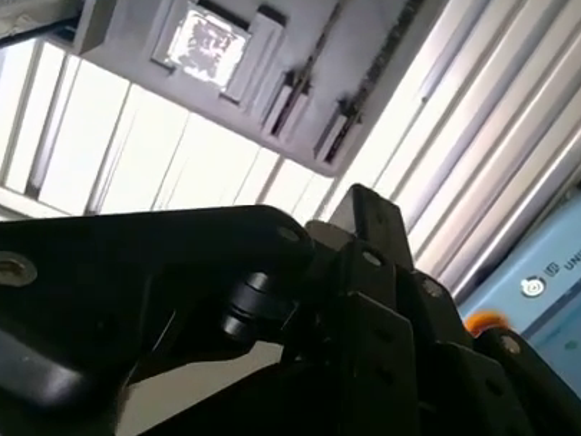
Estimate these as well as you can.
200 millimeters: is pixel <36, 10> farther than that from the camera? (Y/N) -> Y
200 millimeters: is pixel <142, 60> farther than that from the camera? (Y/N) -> Y
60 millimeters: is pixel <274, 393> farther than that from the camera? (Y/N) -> Y
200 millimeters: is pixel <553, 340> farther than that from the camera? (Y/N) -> Y
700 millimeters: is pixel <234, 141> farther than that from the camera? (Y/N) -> N
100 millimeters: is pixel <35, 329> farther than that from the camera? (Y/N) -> N
